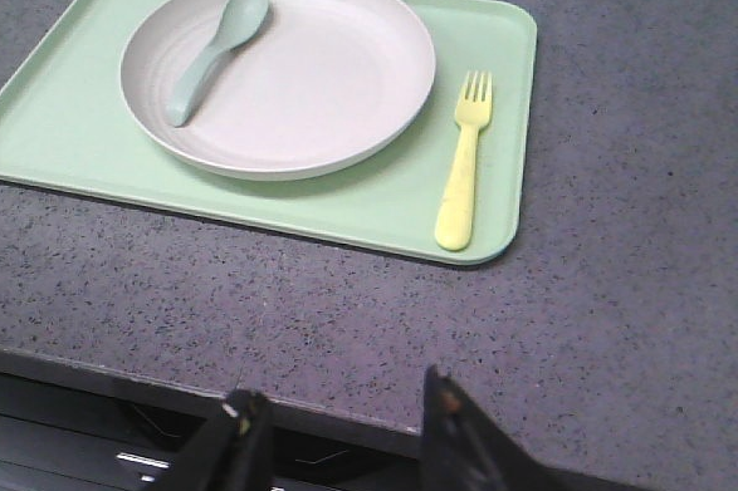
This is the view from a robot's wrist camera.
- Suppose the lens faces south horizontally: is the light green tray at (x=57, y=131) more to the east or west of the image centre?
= east
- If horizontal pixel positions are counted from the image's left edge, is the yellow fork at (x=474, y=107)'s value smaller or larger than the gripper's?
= larger
